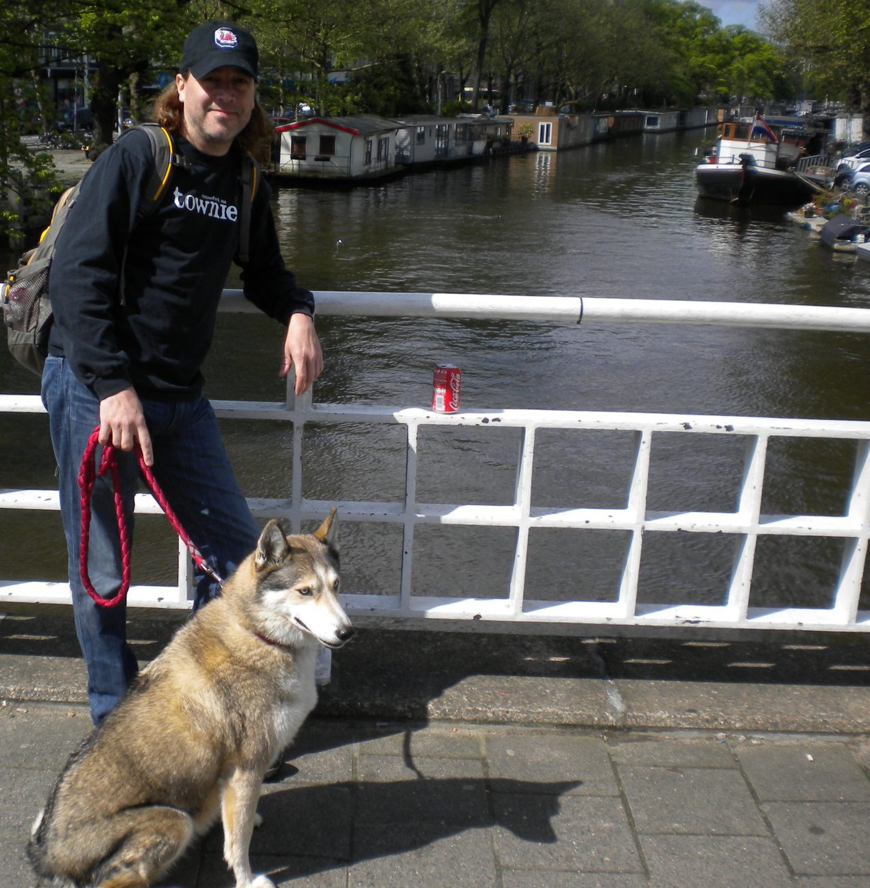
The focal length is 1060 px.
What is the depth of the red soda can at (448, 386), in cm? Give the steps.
Opposite edges: (447, 364), (445, 413)
Actual size ~ 16.5 cm
Apparent size = sqrt((447 - 445)**2 + (413 - 364)**2) = 49 px
Distance = focal length * actual size / apparent size = 1060 * 16.5 / 49 = 356.9 cm
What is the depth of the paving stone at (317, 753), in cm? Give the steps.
Opposite edges: (285, 753), (355, 753)
Actual size ~ 22.6 cm
Apparent size = 355 - 285 = 70 px
Distance = focal length * actual size / apparent size = 1060 * 22.6 / 70 = 342.2 cm
